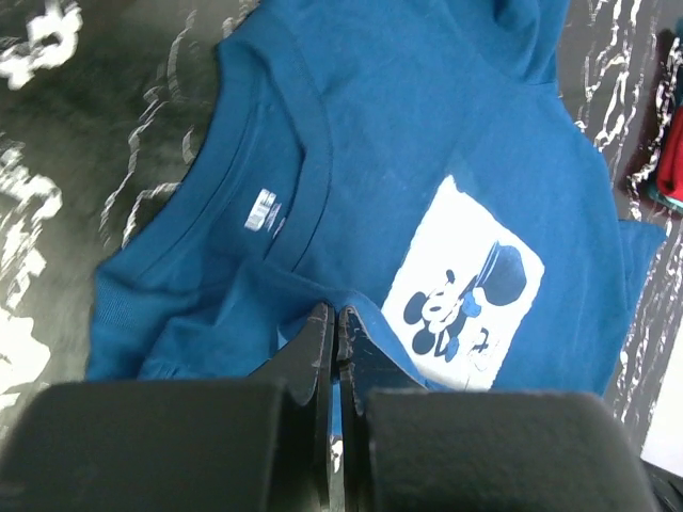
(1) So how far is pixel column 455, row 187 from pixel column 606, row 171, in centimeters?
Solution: 22.3 centimeters
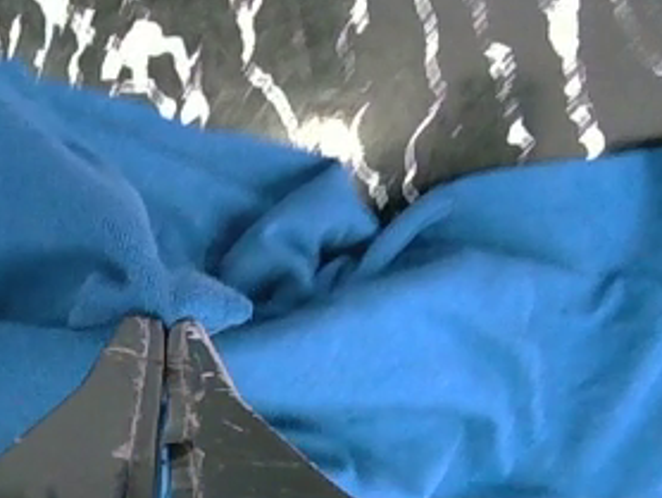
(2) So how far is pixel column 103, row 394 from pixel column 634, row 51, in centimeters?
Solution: 38.0 centimeters
